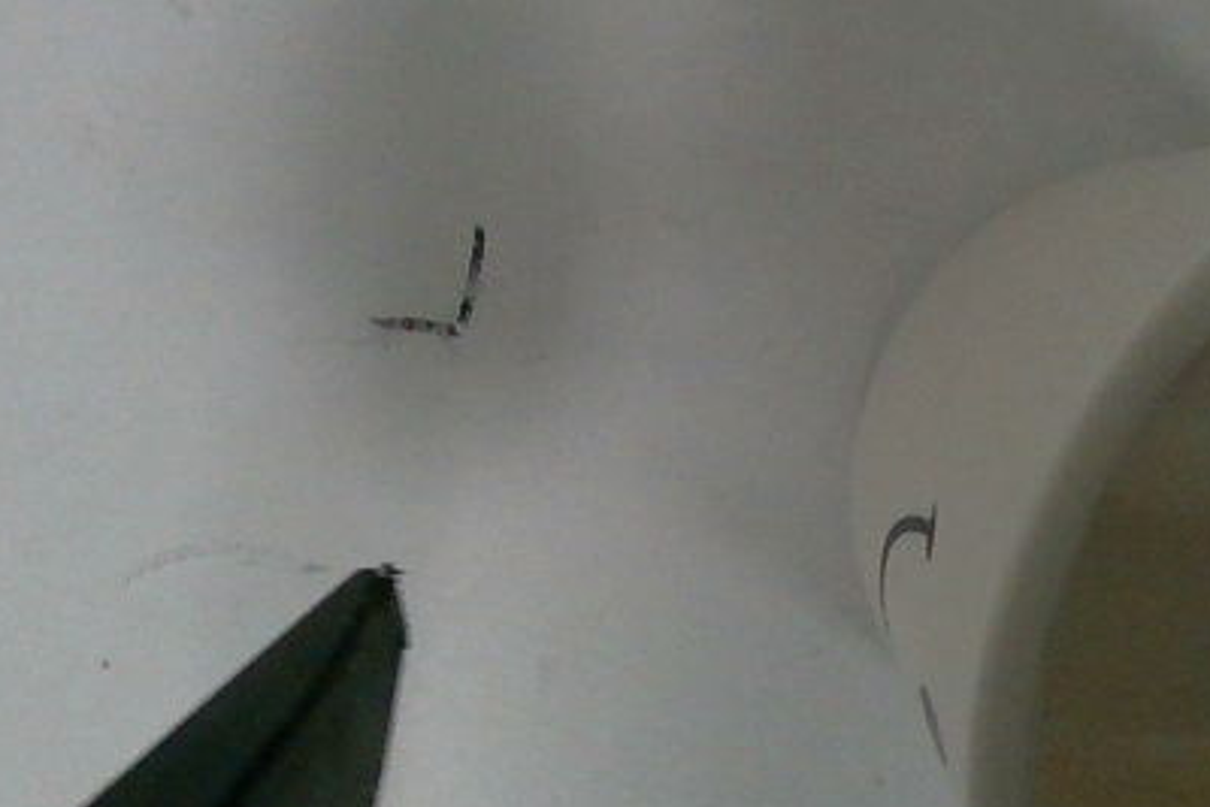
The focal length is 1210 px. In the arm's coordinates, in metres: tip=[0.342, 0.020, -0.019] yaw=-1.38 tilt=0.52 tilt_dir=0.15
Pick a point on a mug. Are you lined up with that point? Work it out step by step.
Mug: at (1060, 473)
Where the gripper would land: (745, 465)
Error right in the image ≈ 0.015 m
Error up in the image ≈ 0.010 m
Image right, in the arm's axes = (cos(yaw), sin(yaw)) = (cos(-1.38), sin(-1.38)) = (0.190, -0.982)
Image up, in the arm's axes = (-sin(yaw), cos(yaw)) = (0.982, 0.190)
Move = error right × image right + error up × image up = 0.015 × (0.190, -0.982) + 0.010 × (0.982, 0.190) = (0.013, -0.013) m
New position = tip + move = (0.342, 0.020) + (0.013, -0.013) = (0.355, 0.007) m
Distance to move = √(0.013² + (-0.013)²) = 0.018 m
Lined up (within 0.02 m)? 0.018 < 0.02, so yes
